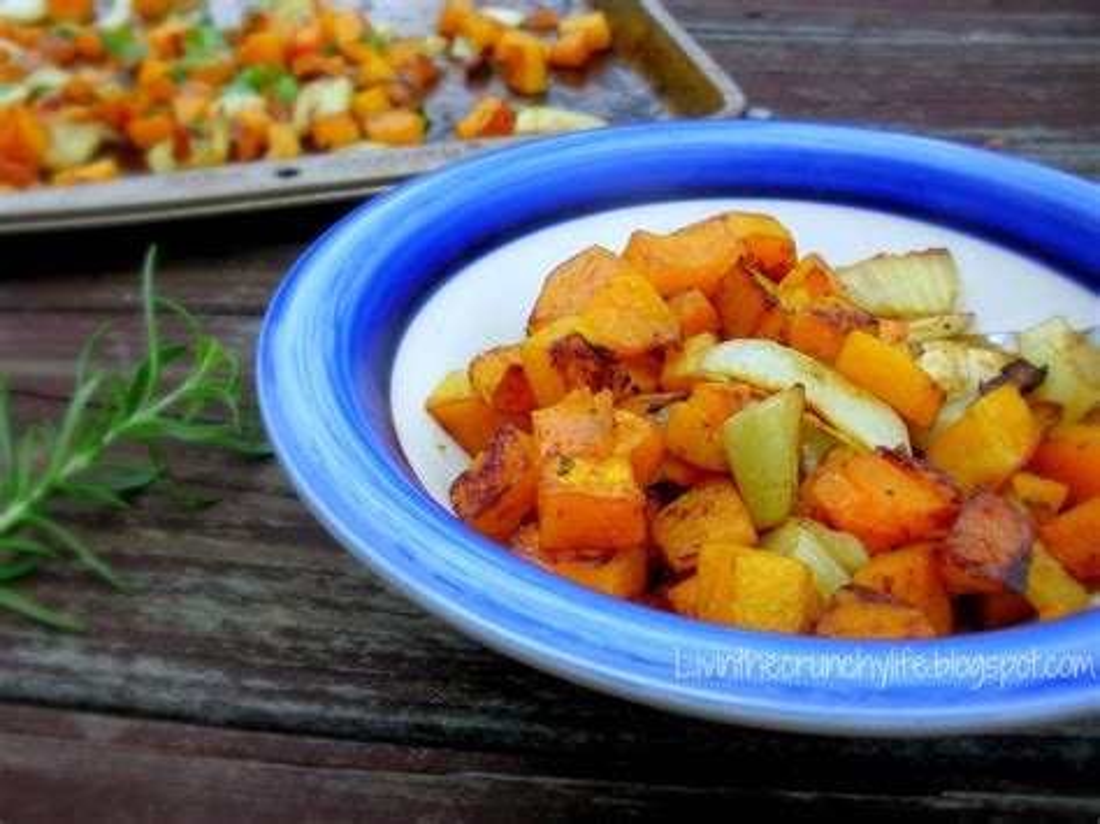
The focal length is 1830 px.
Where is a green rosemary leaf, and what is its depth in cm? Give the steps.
Position in the image: (91, 493)
Edge pixels: (56, 486), (128, 504)
Size in the image = √((128 - 56)² + (504 - 486)²) = 74 px
True size ≈ 1.6 cm
Distance = focal length × true size / size in the image = 1830 × 1.6 / 74 = 39.6 cm
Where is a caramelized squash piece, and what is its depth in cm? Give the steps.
Position in the image: (883, 497)
Edge pixels: (804, 486), (957, 511)
Size in the image = √((957 - 804)² + (511 - 486)²) = 155 px
True size ≈ 2.8 cm
Distance = focal length × true size / size in the image = 1830 × 2.8 / 155 = 33.1 cm
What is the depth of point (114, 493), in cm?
40.3
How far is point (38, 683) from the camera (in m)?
0.363
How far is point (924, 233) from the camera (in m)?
0.405
